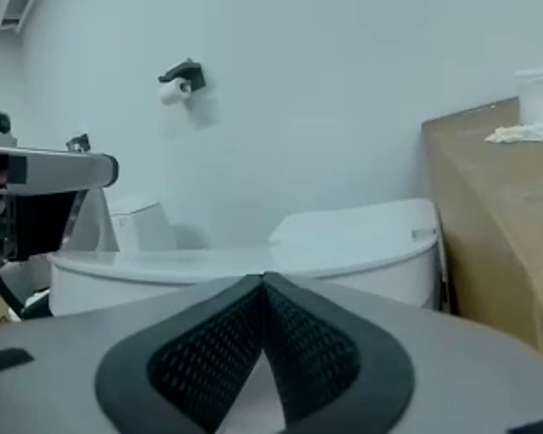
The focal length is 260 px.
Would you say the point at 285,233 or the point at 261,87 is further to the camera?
the point at 261,87

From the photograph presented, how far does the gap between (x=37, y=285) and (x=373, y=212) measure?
96.2cm

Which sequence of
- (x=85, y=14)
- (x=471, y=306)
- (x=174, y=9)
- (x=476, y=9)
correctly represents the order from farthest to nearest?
(x=85, y=14)
(x=174, y=9)
(x=476, y=9)
(x=471, y=306)

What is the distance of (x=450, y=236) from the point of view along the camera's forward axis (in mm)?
389

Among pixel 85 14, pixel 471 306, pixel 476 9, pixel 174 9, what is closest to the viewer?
pixel 471 306

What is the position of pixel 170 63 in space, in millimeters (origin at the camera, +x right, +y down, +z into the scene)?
(-445, -648, 955)

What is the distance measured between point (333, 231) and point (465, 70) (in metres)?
0.578

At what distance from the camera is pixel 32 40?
1501 mm

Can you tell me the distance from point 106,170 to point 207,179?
975 millimetres

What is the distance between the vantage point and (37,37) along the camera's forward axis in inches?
56.68

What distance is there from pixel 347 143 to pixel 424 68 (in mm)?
324

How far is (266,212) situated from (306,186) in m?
0.213

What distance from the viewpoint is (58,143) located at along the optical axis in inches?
69.39

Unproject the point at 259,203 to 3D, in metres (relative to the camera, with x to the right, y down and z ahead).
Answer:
(-0.048, -0.050, 1.056)

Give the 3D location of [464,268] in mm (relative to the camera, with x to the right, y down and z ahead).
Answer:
(236, 74, 294)

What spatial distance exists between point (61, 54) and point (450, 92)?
2.320 meters

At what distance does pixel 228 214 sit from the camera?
1.157 meters

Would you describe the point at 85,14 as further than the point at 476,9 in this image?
Yes

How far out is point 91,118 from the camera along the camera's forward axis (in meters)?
1.392

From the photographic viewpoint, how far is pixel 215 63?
86.7 cm

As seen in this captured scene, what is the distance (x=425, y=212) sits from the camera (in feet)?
1.743

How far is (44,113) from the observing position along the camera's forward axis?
175.1 cm

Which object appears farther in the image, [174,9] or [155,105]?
[155,105]
